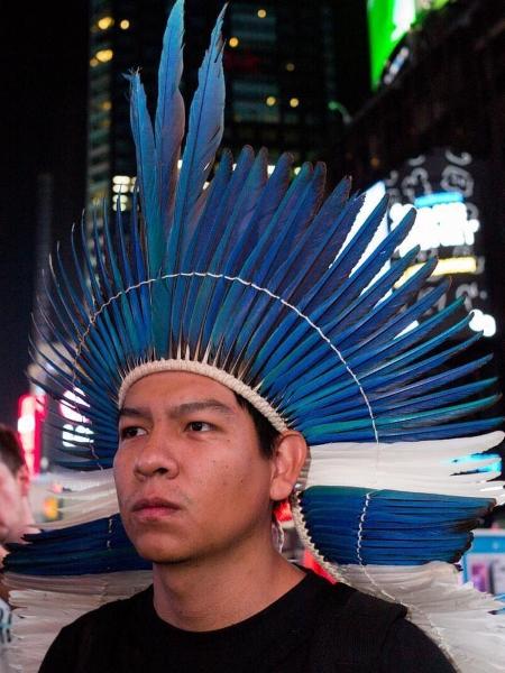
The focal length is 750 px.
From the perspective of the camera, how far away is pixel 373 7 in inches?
1117

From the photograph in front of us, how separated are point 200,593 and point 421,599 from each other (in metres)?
0.61

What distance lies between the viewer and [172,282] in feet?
6.56

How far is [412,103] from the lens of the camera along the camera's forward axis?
93.9 feet

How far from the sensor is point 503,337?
1833 cm

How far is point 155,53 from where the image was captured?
54.3 m

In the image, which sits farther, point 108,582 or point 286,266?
point 108,582

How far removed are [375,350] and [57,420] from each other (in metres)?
1.05

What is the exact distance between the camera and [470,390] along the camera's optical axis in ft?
6.63

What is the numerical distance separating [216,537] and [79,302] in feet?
2.97

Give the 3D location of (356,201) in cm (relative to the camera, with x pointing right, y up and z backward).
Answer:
(27, 35, -198)

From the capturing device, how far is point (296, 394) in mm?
2023

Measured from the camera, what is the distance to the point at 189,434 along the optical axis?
1.83 m

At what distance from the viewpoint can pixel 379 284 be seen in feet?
6.43

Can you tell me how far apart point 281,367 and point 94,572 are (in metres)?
0.95

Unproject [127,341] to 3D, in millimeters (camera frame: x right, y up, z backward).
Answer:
(-347, -14, -2088)

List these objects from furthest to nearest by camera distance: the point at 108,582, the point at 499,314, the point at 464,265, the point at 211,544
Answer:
the point at 499,314, the point at 464,265, the point at 108,582, the point at 211,544

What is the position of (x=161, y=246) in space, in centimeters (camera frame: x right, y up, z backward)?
(-25, 24, -204)

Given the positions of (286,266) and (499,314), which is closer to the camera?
(286,266)

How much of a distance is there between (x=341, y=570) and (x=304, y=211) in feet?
3.33

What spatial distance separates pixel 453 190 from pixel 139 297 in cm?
1389

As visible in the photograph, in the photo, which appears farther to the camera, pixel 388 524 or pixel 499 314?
pixel 499 314

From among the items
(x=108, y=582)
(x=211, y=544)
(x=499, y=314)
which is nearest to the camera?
(x=211, y=544)
